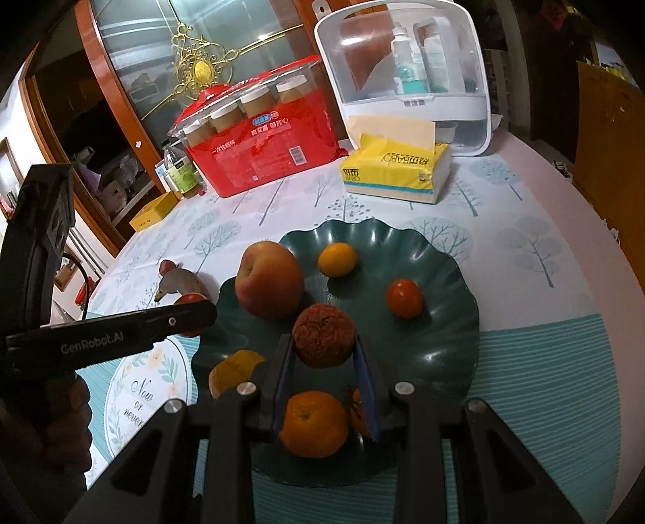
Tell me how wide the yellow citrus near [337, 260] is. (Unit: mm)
approximately 36 mm
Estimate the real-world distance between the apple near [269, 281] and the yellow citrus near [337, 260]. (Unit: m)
approximately 0.064 m
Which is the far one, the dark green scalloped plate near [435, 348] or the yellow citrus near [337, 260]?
the yellow citrus
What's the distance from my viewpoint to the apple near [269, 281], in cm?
approximately 19.1 cm
